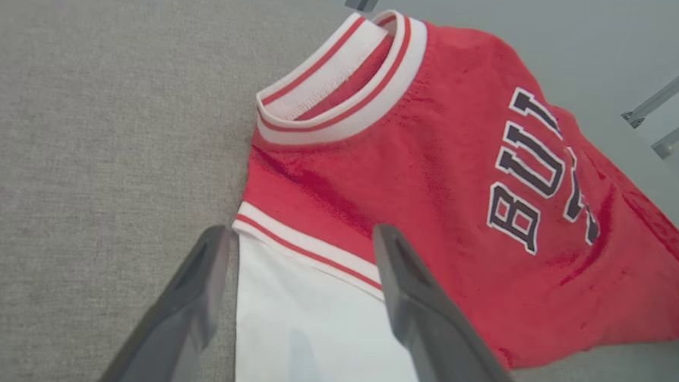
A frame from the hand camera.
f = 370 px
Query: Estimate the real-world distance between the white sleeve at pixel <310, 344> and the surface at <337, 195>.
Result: 7.7 centimetres.
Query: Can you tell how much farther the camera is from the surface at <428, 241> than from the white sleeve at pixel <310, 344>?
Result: 4.4 centimetres.
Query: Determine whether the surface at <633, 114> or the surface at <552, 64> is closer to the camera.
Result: The surface at <552, 64>.
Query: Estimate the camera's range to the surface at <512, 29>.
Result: 84.5 centimetres.
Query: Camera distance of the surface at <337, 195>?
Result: 19.9 centimetres.
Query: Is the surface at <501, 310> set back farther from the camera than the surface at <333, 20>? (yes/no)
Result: No.
